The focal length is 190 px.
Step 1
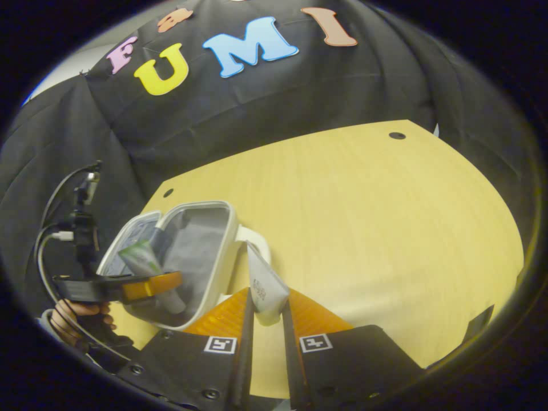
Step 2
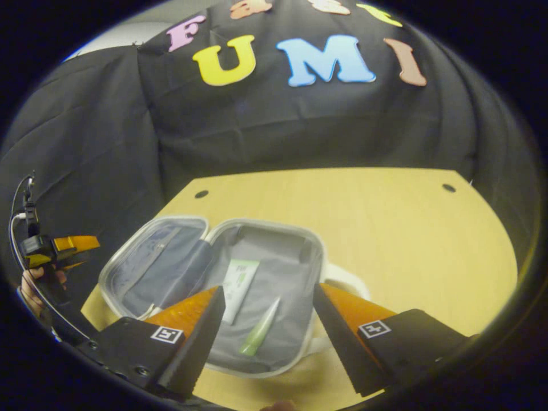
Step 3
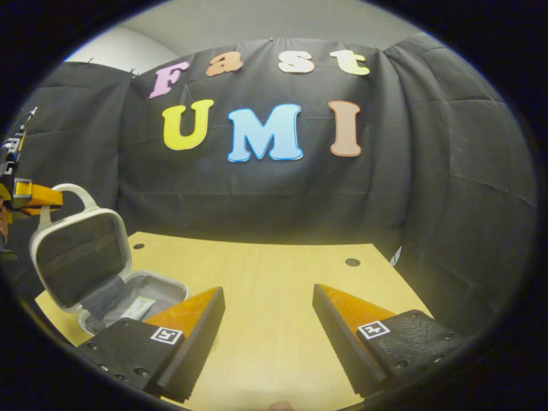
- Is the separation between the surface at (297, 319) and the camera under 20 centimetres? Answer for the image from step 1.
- yep
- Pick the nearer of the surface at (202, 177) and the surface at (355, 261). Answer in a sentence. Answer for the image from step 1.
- It's the surface at (355, 261).
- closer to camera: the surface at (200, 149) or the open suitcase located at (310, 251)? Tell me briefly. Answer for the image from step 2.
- The open suitcase located at (310, 251), it seems.
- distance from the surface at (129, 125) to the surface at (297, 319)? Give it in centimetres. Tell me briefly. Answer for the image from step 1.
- About 115.9 centimetres.
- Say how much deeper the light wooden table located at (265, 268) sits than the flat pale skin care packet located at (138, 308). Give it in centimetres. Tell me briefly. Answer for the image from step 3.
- By about 25.0 centimetres.
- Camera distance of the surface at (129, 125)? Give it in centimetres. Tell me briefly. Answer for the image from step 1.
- 67.0 centimetres from the camera.
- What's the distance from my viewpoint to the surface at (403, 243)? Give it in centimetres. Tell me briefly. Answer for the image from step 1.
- 22.0 centimetres or so.
